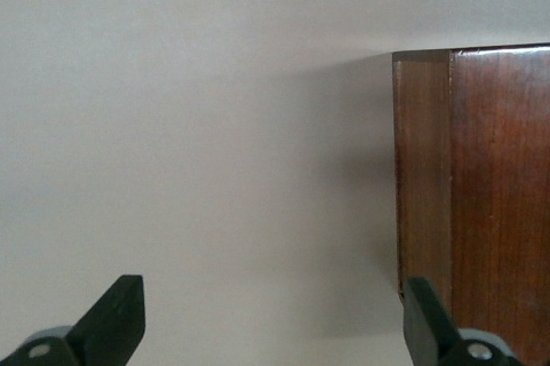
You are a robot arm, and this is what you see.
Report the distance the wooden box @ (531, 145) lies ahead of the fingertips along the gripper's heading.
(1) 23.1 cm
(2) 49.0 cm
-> 1
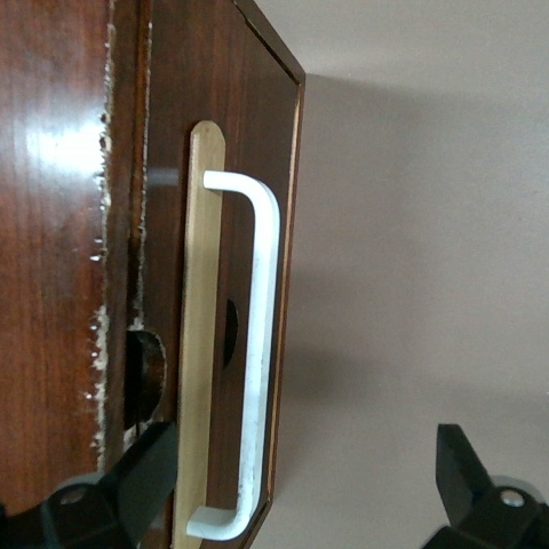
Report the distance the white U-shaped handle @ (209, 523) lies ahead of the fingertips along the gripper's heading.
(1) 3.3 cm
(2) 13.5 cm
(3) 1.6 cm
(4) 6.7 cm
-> 1
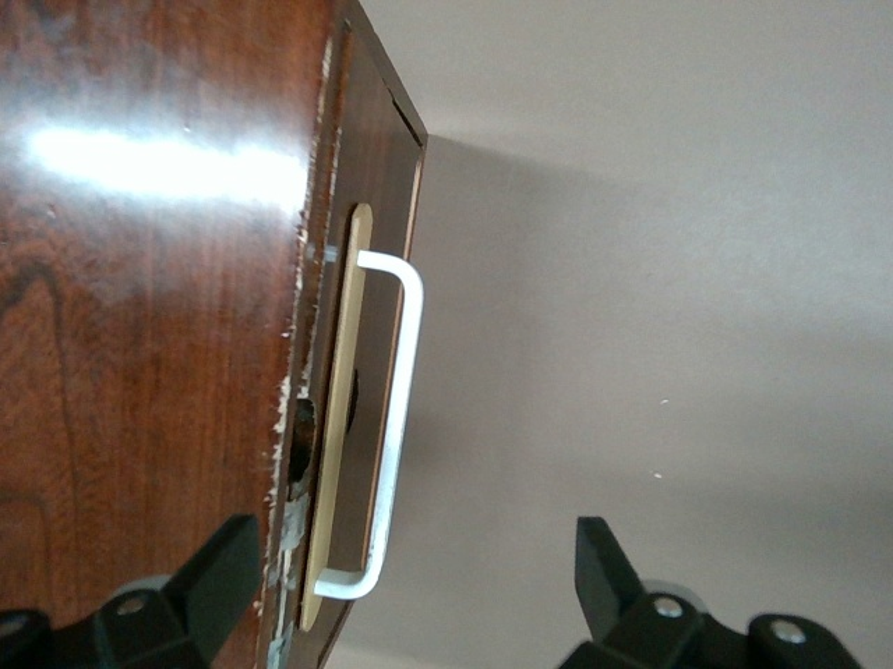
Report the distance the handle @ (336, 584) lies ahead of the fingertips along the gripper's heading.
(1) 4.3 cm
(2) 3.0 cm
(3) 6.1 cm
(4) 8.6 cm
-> 4
